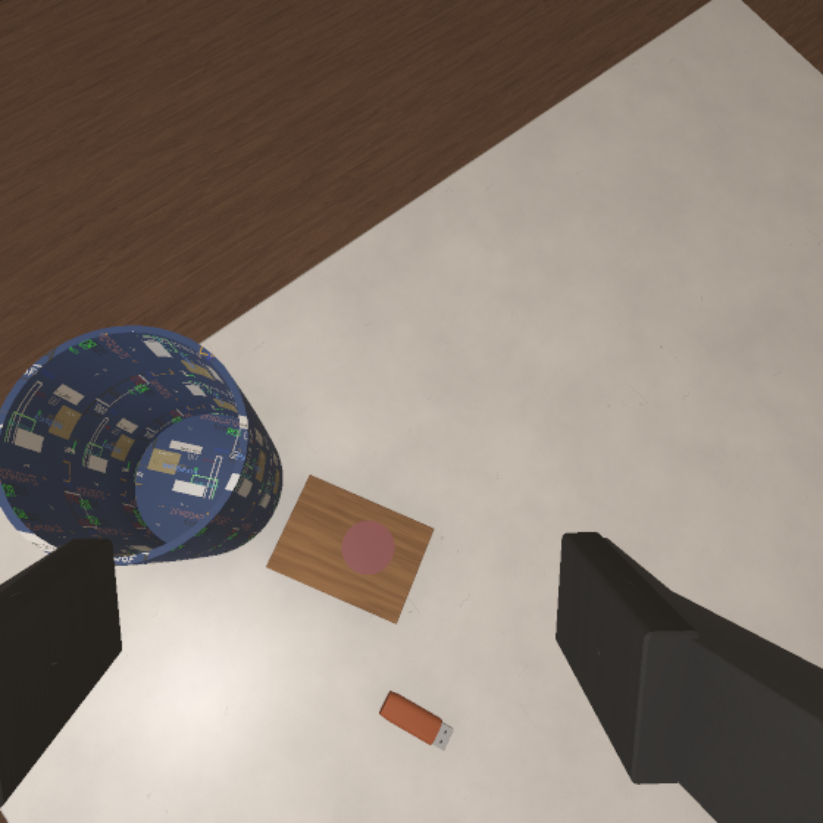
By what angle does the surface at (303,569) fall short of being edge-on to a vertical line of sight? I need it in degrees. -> 90 deg
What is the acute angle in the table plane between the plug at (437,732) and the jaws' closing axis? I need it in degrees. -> 29 deg
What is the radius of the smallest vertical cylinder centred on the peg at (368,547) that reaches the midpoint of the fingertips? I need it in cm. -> 1.6 centimetres
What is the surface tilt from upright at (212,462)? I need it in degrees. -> 90 deg
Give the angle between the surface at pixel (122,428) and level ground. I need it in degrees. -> 88 deg
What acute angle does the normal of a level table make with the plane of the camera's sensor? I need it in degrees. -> 74 deg
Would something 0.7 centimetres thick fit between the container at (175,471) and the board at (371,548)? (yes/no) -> Yes
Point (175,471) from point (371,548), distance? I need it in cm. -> 14.9 centimetres
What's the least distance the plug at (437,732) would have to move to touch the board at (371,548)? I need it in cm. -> 4.2 centimetres
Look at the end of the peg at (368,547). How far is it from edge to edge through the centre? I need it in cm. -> 3.4 centimetres
